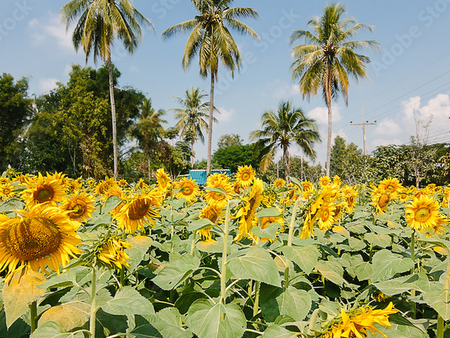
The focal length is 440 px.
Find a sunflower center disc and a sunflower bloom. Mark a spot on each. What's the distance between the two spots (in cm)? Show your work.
Sunflower center disc: at (31, 238), depth ≈ 93.3 cm
Sunflower bloom: at (28, 240), depth ≈ 93.3 cm
Difference across the image ≈ 0.8 cm
Depth difference = 93.3 - 93.3 = 0.0 cm
Distance = sqrt(difference across the image^2 + depth difference^2) = sqrt(0.8^2 + 0.0^2) = 0.8 cm
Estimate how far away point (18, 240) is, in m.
0.934
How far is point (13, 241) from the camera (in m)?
0.933
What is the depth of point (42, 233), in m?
0.933
